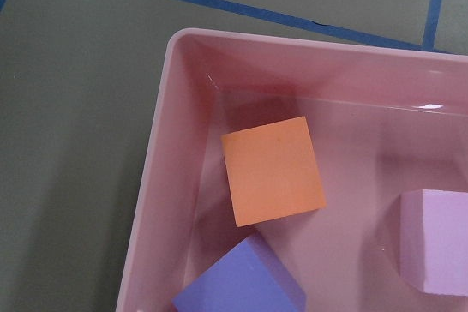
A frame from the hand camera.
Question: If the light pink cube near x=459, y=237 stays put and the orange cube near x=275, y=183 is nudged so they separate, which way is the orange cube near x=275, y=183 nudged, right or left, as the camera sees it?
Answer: left

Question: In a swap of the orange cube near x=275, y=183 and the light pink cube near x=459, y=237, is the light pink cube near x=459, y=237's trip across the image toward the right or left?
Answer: left

